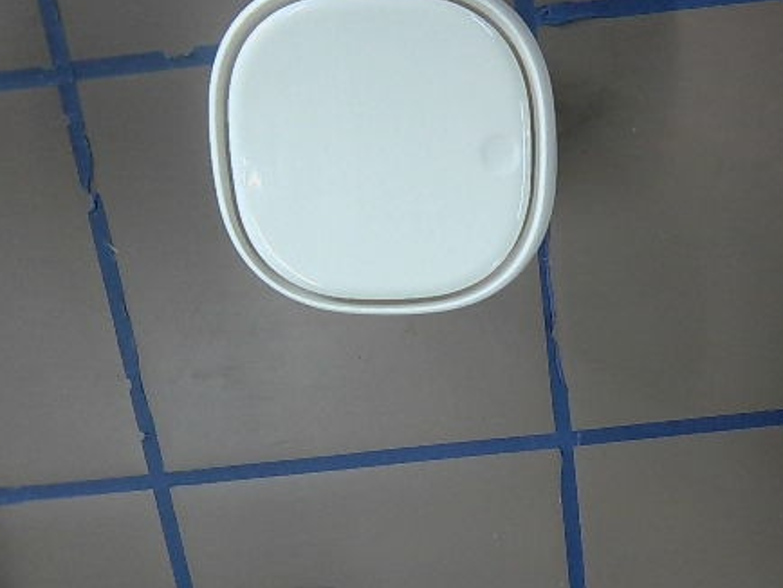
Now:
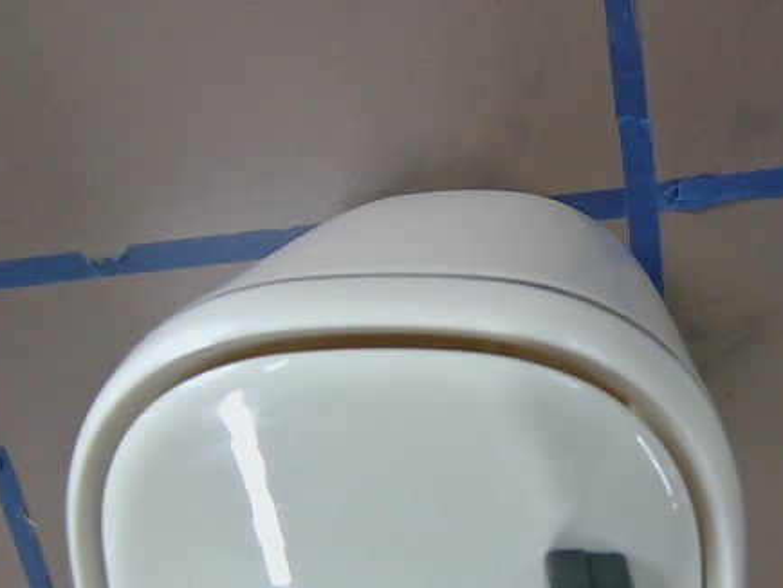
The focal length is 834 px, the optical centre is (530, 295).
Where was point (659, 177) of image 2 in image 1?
[536, 3]
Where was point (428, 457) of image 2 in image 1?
[395, 50]
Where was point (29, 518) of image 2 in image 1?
[112, 246]
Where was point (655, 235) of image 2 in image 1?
hidden
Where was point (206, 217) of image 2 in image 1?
hidden
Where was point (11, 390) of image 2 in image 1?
[107, 150]
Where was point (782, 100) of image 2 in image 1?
out of view
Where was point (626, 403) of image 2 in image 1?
[490, 24]
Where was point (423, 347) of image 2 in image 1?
out of view
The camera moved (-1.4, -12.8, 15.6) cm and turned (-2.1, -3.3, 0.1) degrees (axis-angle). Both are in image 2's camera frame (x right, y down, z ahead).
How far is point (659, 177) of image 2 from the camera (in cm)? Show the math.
In image 1: (536, 3)
Lens distortion: small
With the camera's turn undone = (536, 3) rotated by (2.1, 3.3, -0.1) degrees = (584, -32)
Disparity in y = -32 − 177 = -209 px
Pixels from centre = -32 − 295 = -327 px
Depth = (focal length × move down − pixels from centre × move ahead) ÷ disparity = (834 × (-12.8) − (-327) × 15.6) ÷ (-209) = (-10675.2 − (-5101.2)) ÷ (-209) = -5574 ÷ (-209) = 26.7 cm
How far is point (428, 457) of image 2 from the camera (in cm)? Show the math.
In image 1: (395, 50)
Lens distortion: small
With the camera's turn undone = (395, 50) rotated by (2.1, 3.3, -0.1) degrees = (442, 19)
Disparity in y = 19 − 457 = -438 px
Pixels from centre = 19 − 295 = -276 px
Depth = (focal length × move down − pixels from centre × move ahead) ÷ disparity = (834 × (-12.8) − (-276) × 15.6) ÷ (-438) = (-10675.2 − (-4305.6)) ÷ (-438) = -6369.6 ÷ (-438) = 14.5 cm
